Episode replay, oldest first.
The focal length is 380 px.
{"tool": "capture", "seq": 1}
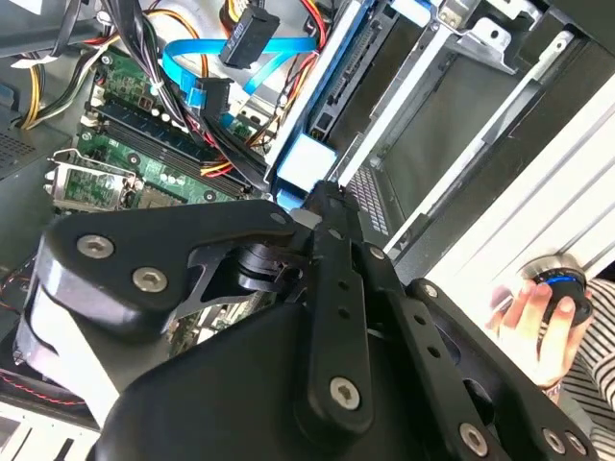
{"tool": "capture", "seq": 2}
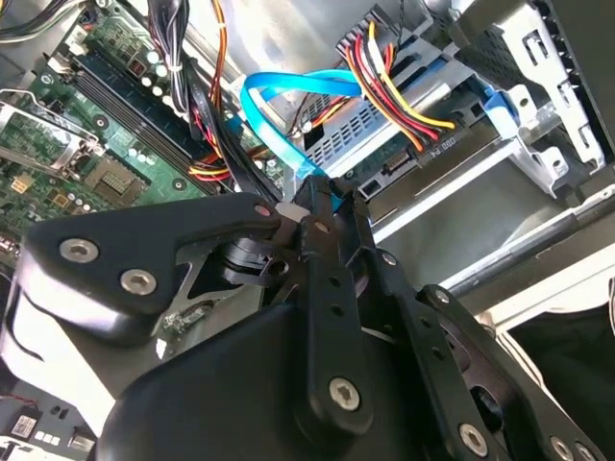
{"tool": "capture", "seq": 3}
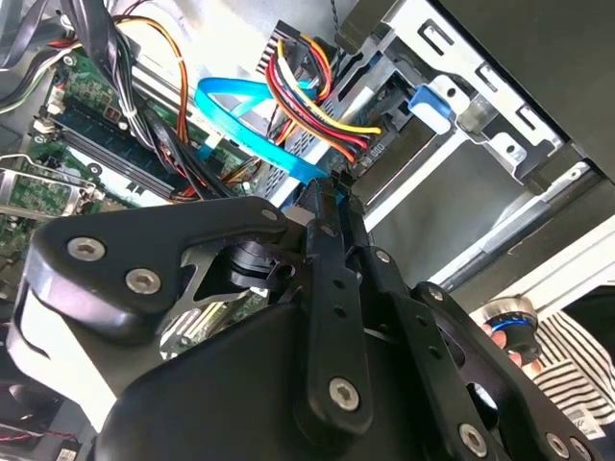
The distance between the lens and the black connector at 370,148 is 14.6 centimeters.
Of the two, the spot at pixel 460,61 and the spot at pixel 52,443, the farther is the spot at pixel 52,443.
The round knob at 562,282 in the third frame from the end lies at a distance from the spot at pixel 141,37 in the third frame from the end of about 43.7 centimeters.
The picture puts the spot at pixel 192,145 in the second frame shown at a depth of 27.6 centimeters.
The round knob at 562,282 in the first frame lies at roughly 39.3 centimeters from the camera.
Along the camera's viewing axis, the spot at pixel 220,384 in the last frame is 6.2 centimeters out.
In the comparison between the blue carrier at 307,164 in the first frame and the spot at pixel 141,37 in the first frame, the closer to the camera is the blue carrier at 307,164 in the first frame.
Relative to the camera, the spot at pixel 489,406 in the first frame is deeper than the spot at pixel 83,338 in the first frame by 3.0 centimeters.
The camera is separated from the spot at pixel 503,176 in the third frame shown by 20.1 centimeters.
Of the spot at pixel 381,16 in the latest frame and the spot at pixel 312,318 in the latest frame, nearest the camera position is the spot at pixel 312,318 in the latest frame.
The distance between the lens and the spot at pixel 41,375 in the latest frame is 7.4 centimeters.
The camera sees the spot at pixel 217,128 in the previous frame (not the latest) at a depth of 23.9 centimeters.
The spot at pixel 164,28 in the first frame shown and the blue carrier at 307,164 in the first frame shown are 19.8 centimeters apart.
